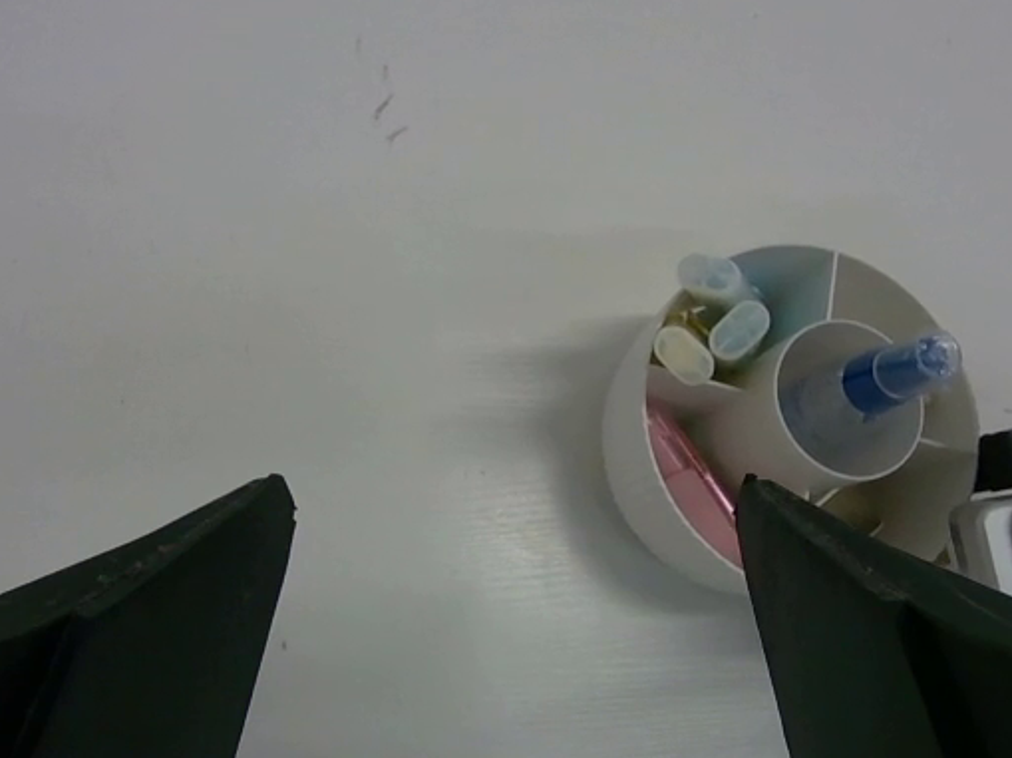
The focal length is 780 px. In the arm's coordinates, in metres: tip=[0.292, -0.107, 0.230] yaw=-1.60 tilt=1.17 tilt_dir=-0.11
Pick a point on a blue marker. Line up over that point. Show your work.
Blue marker: at (891, 373)
Where the gripper would land: (434, 580)
Gap right in the picture ≈ 0.143 m
Gap up in the picture ≈ 0.059 m
Picture right, in the arm's axes = (cos(yaw), sin(yaw)) = (cos(-1.60), sin(-1.60)) = (-0.029, -1.000)
Picture up, in the arm's axes = (-sin(yaw), cos(yaw)) = (1.000, -0.029)
Move = gap right · picture right + gap up · picture up = 0.143 · (-0.029, -1.000) + 0.059 · (1.000, -0.029) = (0.055, -0.145) m
Target = tip + move = (0.292, -0.107) + (0.055, -0.145) = (0.347, -0.252) m
Length of the move = √(0.055² + (-0.145)²) = 0.155 m
Already lined up (within 0.02 m)? 0.155 ≥ 0.02, so no
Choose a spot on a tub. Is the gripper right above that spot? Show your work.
Tub: at (659, 444)
Where the gripper would land: (434, 580)
Gap right in the picture ≈ 0.087 m
Gap up in the picture ≈ 0.052 m
Picture right, in the arm's axes = (cos(yaw), sin(yaw)) = (cos(-1.60), sin(-1.60)) = (-0.029, -1.000)
Picture up, in the arm's axes = (-sin(yaw), cos(yaw)) = (1.000, -0.029)
Move = gap right · picture right + gap up · picture up = 0.087 · (-0.029, -1.000) + 0.052 · (1.000, -0.029) = (0.049, -0.089) m
Target = tip + move = (0.292, -0.107) + (0.049, -0.089) = (0.341, -0.196) m
Length of the move = √(0.049² + (-0.089)²) = 0.102 m
Lined up (within 0.02 m)? 0.102 ≥ 0.02, so no
